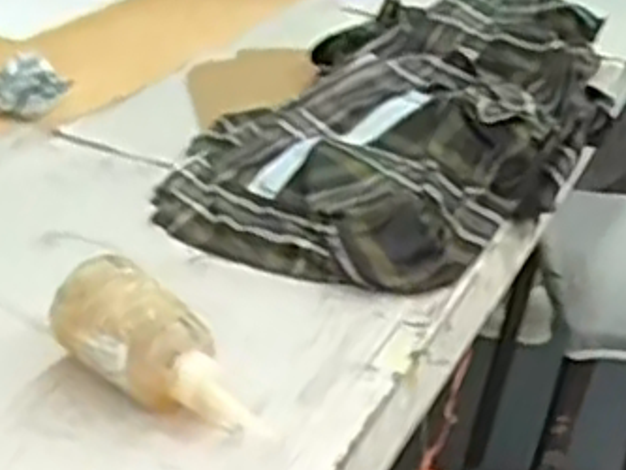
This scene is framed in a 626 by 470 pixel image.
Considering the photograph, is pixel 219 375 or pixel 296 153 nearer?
pixel 219 375

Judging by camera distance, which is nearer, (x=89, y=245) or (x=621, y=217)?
(x=89, y=245)

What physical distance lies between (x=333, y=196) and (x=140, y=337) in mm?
231

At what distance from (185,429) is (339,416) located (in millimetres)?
92

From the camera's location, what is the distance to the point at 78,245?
0.808m

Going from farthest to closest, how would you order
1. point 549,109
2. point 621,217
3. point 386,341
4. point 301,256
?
point 621,217, point 549,109, point 301,256, point 386,341

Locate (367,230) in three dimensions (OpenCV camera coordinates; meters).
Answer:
(0.038, -0.003, 0.789)

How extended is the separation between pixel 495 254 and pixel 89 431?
1.142 feet

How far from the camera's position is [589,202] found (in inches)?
50.85

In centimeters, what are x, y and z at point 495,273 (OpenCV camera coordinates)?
(13.8, 2.9, 84.9)

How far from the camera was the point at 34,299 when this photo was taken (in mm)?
763

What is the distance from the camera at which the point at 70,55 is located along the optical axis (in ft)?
3.901

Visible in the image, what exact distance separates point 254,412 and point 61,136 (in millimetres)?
429

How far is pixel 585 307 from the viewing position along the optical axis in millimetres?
1072

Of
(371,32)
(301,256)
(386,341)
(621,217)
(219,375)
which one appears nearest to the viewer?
(219,375)

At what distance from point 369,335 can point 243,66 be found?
19.15 inches

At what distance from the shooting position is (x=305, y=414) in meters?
0.661

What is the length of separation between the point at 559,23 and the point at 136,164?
15.31 inches

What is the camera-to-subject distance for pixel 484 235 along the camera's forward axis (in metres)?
0.837

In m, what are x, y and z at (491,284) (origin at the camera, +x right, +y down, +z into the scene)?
(0.135, 0.038, 0.848)

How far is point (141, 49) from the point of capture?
1177 millimetres

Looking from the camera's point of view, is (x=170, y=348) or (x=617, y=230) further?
(x=617, y=230)

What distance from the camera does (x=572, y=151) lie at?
925 millimetres
